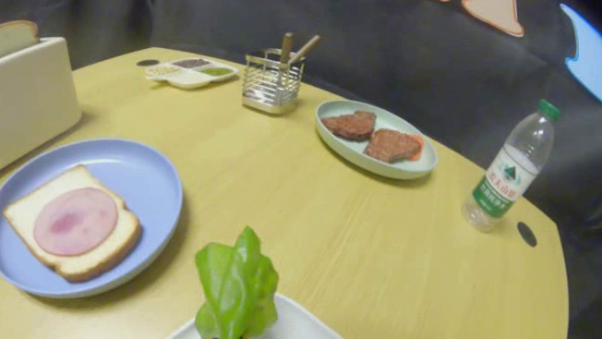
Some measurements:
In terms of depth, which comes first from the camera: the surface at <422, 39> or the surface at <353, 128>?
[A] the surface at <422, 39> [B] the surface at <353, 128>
B

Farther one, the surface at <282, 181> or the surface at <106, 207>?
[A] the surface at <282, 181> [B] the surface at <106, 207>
A

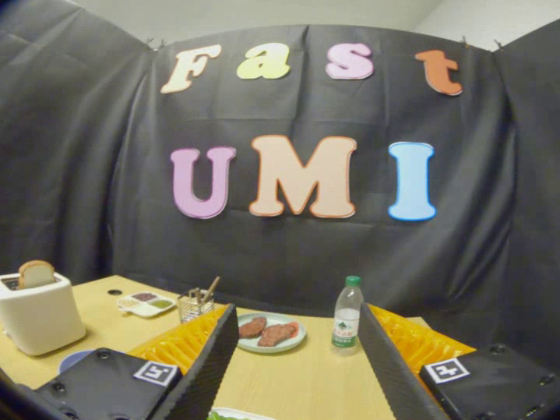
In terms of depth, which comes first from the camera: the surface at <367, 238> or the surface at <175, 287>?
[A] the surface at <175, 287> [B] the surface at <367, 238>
B

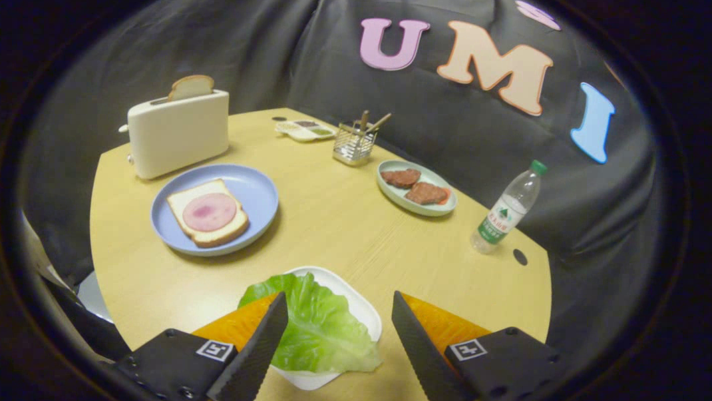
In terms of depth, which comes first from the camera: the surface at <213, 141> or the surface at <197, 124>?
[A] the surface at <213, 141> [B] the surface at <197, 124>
B

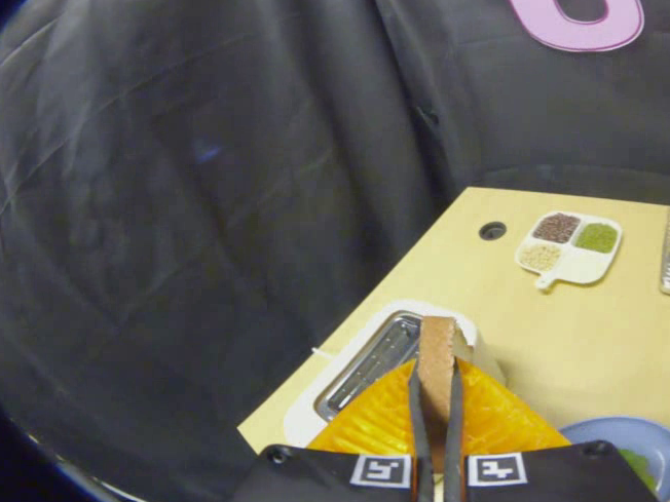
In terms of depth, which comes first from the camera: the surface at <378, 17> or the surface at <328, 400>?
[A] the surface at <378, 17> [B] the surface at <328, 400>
B

